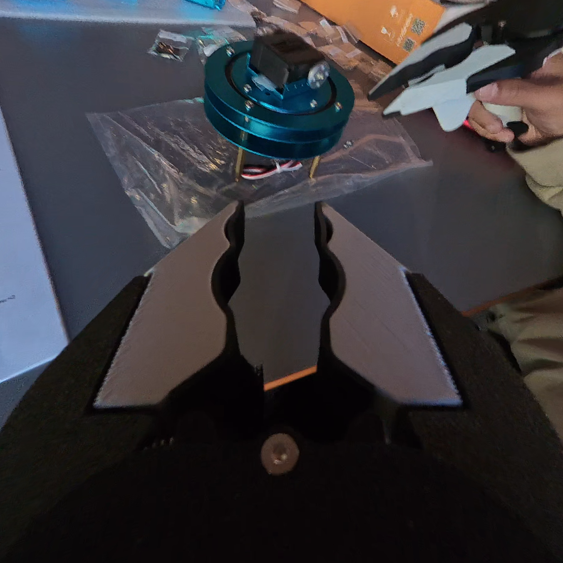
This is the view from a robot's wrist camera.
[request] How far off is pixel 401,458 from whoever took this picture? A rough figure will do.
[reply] 6 cm
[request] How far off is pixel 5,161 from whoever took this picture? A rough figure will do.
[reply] 24 cm
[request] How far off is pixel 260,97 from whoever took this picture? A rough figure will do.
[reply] 23 cm
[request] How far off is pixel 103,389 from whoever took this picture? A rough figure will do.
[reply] 7 cm
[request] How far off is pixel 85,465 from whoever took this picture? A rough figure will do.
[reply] 6 cm
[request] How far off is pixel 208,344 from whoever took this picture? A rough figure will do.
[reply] 8 cm
